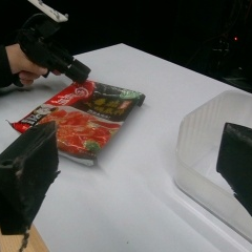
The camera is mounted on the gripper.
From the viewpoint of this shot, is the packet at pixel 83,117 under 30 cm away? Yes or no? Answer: No
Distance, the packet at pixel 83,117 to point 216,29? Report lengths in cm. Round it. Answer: My estimate is 152 cm.
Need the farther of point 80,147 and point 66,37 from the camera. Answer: Point 66,37, by depth.
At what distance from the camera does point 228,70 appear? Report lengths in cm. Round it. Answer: Its depth is about 212 cm.
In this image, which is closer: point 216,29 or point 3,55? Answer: Point 3,55 is closer to the camera.
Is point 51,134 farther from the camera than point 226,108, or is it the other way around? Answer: It's point 226,108.
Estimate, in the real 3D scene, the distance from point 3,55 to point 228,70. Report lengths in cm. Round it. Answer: About 211 cm.
